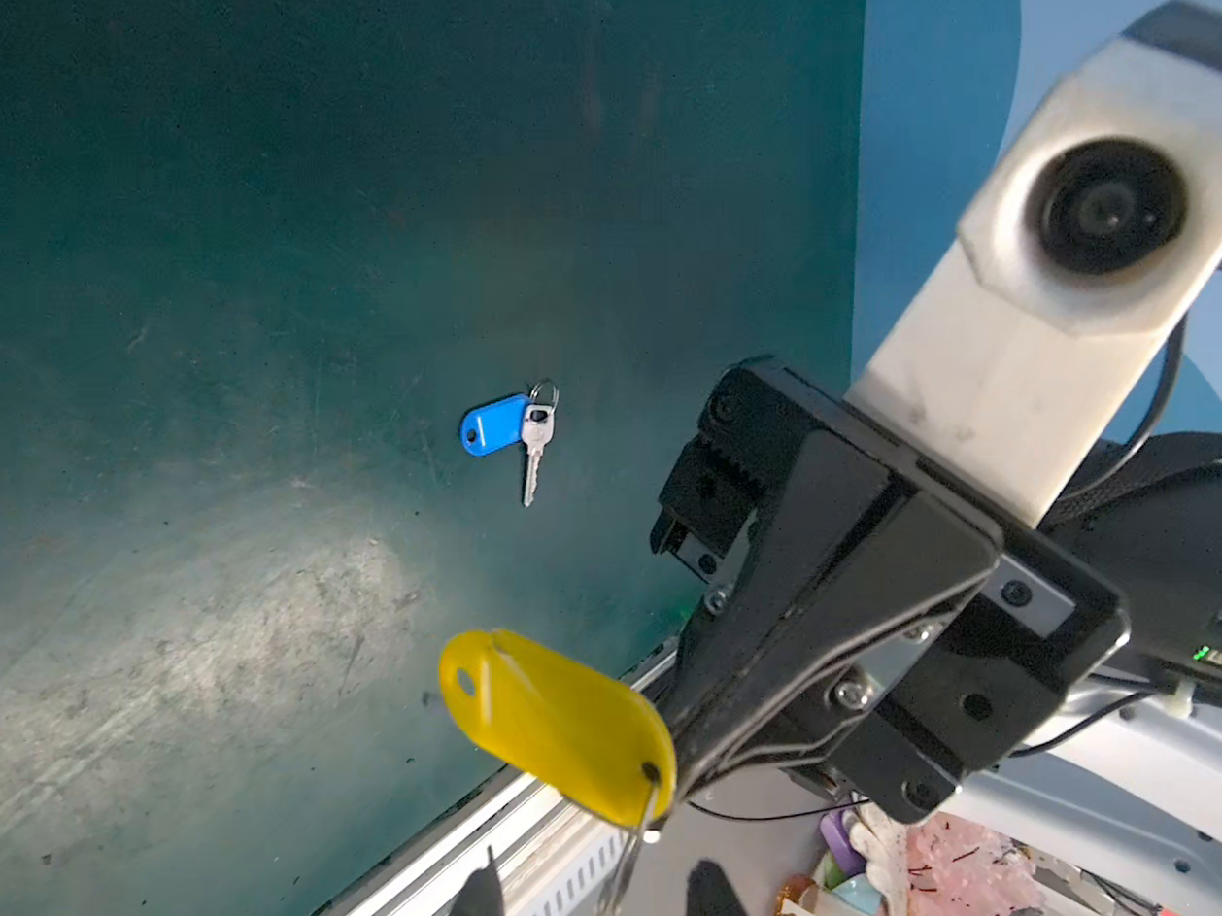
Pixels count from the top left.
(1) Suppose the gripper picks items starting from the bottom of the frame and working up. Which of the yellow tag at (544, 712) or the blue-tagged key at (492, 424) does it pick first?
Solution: the yellow tag
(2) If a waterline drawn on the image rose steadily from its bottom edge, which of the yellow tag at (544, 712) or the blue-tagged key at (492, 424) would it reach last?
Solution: the blue-tagged key
